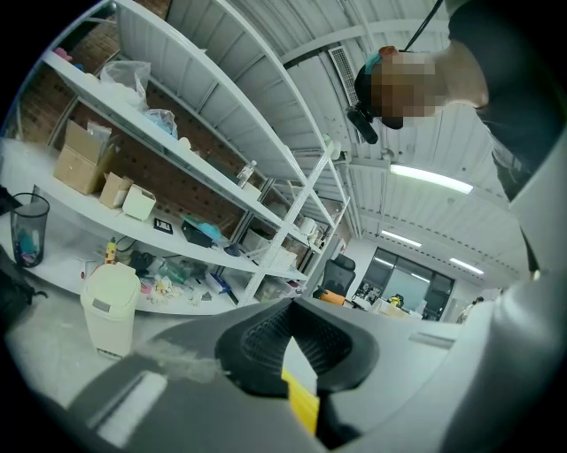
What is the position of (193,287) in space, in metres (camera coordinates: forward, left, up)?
(0.857, 0.720, -0.452)

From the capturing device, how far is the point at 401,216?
2766 millimetres

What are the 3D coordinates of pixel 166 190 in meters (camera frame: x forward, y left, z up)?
(0.858, 0.999, 0.321)

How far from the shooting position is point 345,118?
1.304m

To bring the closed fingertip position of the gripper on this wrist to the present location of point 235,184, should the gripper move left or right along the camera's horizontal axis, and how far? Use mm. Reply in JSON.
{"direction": "left", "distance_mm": 293}

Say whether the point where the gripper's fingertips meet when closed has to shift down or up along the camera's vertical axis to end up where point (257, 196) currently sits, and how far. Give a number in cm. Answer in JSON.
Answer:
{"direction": "up", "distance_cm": 26.0}

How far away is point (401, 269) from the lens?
4.017m

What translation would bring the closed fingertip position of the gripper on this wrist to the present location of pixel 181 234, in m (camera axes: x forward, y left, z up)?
(0.579, 0.652, 0.025)

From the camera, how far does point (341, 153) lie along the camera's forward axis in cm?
190.0

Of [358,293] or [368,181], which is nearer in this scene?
[368,181]

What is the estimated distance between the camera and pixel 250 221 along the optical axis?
1542 millimetres

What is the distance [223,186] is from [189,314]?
79.9 cm

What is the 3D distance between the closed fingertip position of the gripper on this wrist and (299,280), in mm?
1963

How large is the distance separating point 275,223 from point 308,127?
0.883m

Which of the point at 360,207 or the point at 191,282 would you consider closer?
the point at 191,282

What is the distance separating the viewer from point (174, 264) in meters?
0.838

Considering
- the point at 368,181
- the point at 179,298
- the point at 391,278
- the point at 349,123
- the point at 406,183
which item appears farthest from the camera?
the point at 391,278

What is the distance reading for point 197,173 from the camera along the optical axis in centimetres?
91.7

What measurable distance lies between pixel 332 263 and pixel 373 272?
13.011ft

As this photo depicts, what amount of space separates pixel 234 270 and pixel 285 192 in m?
1.138

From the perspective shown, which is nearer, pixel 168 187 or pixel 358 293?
pixel 168 187

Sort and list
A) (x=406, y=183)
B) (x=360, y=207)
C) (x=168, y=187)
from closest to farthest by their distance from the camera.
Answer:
(x=168, y=187) → (x=406, y=183) → (x=360, y=207)

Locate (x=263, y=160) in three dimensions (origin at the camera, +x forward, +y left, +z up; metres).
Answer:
(1.104, 0.211, 0.615)

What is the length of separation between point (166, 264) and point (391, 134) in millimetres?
2892

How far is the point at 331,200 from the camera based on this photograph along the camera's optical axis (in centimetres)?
204.5

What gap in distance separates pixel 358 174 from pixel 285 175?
210.2 cm

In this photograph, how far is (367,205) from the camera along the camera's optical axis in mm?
3327
